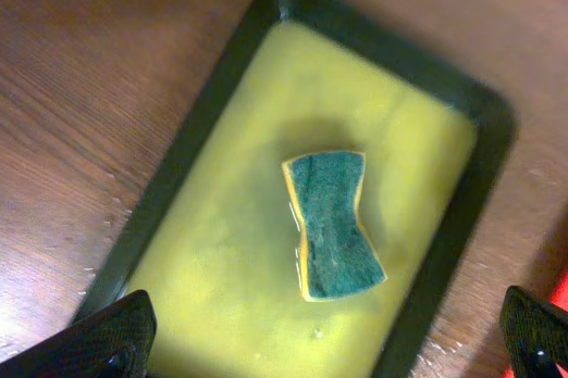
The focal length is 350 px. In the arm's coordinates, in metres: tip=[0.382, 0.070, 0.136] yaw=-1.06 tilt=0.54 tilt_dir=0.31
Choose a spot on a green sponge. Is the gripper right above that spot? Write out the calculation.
Green sponge: at (341, 268)
Where the gripper would land: (304, 251)
Gap right in the image ≈ 0.022 m
Gap up in the image ≈ -0.009 m
Image right, in the arm's axes = (cos(yaw), sin(yaw)) = (cos(-1.06), sin(-1.06)) = (0.489, -0.872)
Image up, in the arm's axes = (-sin(yaw), cos(yaw)) = (0.872, 0.489)
Move = gap right × image right + gap up × image up = 0.022 × (0.489, -0.872) + (-0.009) × (0.872, 0.489) = (0.003, -0.024) m
Target = tip + move = (0.382, 0.070) + (0.003, -0.024) = (0.385, 0.046) m
Distance to move = √(0.003² + (-0.024)²) = 0.024 m
Lined up (within 0.02 m)? 0.024 ≥ 0.02, so no
